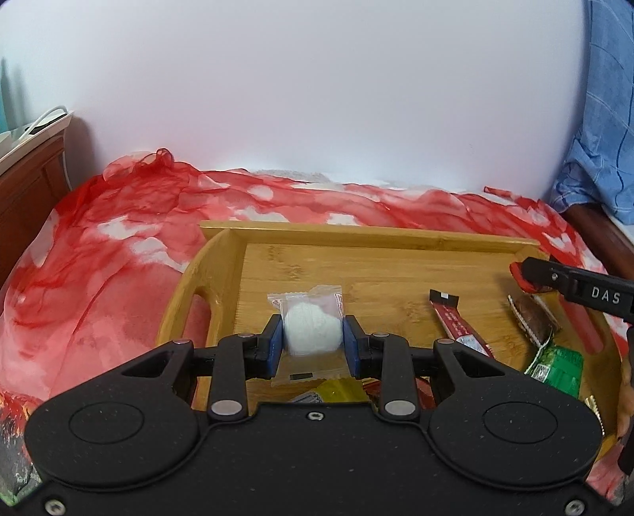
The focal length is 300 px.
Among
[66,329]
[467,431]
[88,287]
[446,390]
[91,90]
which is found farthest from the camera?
[91,90]

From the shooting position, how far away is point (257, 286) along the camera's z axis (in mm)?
222

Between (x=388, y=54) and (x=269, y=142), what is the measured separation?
0.229 metres

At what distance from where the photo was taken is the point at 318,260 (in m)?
0.251

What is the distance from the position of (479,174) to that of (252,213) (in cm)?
43.7

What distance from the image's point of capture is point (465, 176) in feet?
1.625

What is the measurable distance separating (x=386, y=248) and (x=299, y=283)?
94mm

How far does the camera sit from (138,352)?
16.8 cm

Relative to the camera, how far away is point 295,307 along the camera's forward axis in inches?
5.69

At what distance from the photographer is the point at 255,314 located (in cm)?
20.2

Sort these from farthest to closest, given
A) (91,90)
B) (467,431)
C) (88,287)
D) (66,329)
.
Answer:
1. (91,90)
2. (88,287)
3. (66,329)
4. (467,431)

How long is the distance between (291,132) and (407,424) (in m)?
0.437

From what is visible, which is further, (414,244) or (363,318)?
(414,244)

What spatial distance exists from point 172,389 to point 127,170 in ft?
1.454

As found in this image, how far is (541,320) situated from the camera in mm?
190

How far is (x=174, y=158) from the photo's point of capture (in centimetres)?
43.0

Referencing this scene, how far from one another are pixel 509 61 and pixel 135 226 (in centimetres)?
61.5

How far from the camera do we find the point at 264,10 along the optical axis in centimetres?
30.2

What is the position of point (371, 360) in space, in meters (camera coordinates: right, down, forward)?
(0.020, 0.039, 0.097)

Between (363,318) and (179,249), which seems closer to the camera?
(363,318)

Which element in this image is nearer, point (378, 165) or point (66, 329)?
point (66, 329)

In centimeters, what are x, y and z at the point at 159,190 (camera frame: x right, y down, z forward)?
(-21.5, -8.2, 36.2)

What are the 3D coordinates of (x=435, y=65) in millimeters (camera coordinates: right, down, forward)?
(186, -285, 365)
